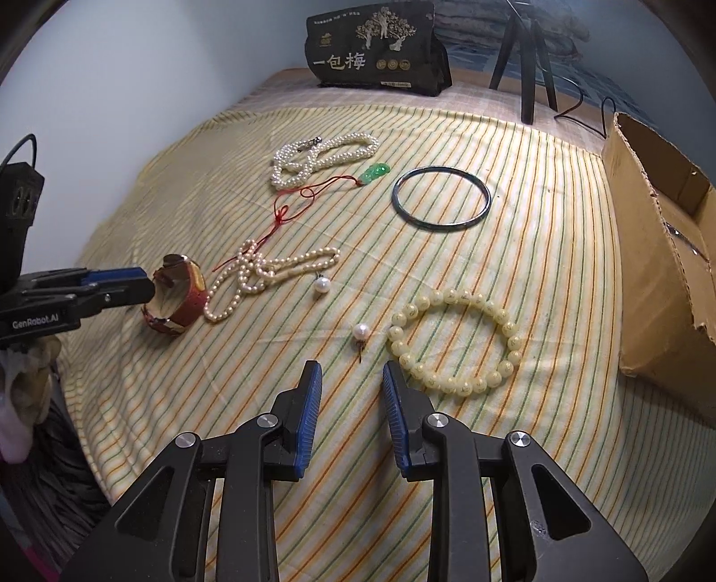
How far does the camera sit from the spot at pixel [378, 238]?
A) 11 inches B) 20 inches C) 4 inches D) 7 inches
D
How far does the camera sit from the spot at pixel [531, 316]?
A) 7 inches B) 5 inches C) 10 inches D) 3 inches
B
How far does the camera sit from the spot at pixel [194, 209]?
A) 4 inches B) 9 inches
B
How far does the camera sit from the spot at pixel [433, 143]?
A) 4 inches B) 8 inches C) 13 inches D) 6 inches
B
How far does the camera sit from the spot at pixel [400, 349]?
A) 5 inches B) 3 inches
A
